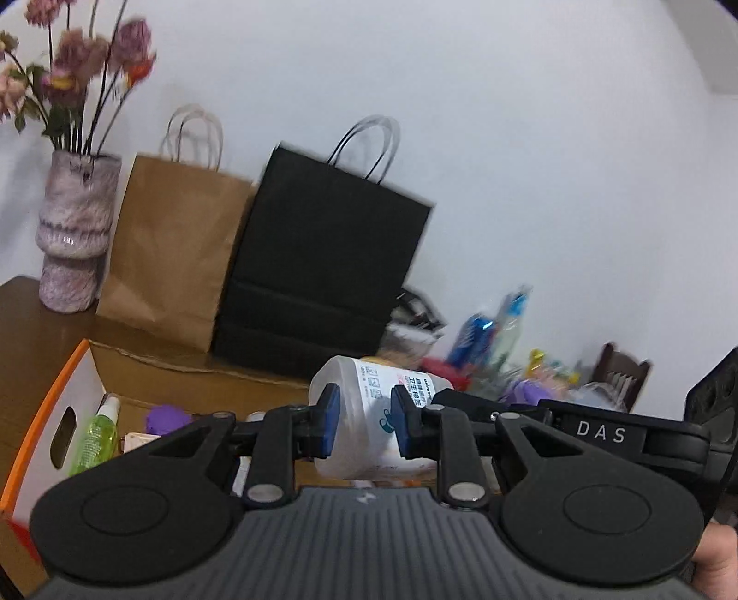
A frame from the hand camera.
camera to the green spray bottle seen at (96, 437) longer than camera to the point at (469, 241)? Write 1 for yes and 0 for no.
0
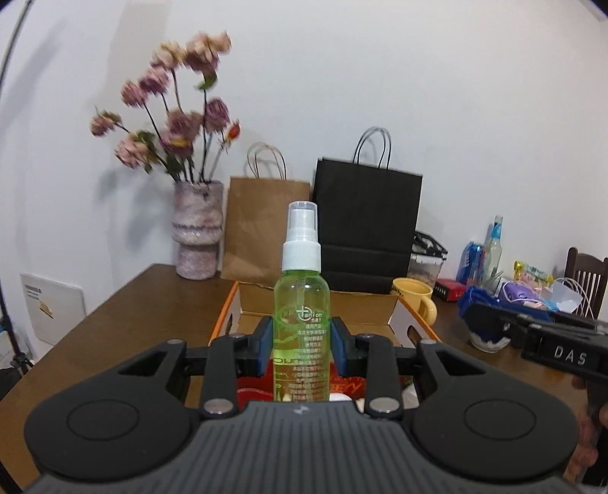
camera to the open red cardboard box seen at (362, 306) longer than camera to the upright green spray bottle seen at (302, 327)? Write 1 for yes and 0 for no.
1
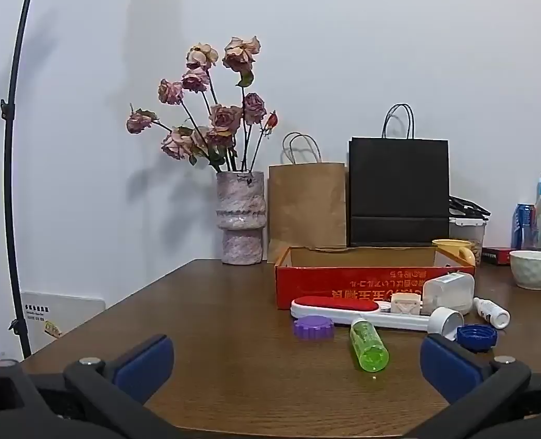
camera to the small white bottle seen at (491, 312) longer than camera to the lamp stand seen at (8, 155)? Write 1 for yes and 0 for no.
0
